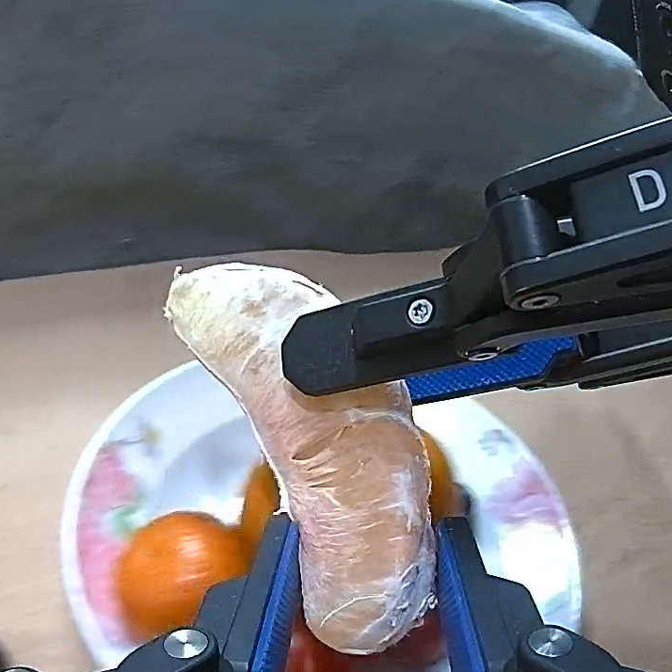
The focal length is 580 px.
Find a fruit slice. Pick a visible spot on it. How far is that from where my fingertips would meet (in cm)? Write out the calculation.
Where the fingertips would meet: pixel (368, 537), depth ~ 13.1 cm
Fruit slice: pixel (344, 457), depth ~ 12.7 cm
Ahead = object depth - fingertip depth = 12.7 - 13.1 = -0.4 cm
Right of the fingertips ~ -0.5 cm
Down from the fingertips ~ -1.9 cm
Distance = sqrt(ahead**2 + right**2 + down**2) = sqrt((-0.4)**2 + (-0.5)**2 + (-1.9)**2) = 2.0 cm
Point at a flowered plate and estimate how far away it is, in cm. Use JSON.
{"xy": [178, 444], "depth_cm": 21.3}
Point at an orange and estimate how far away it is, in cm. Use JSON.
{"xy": [178, 555], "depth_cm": 14.4}
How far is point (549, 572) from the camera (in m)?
0.198
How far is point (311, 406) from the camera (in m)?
0.132
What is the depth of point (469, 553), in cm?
10.6
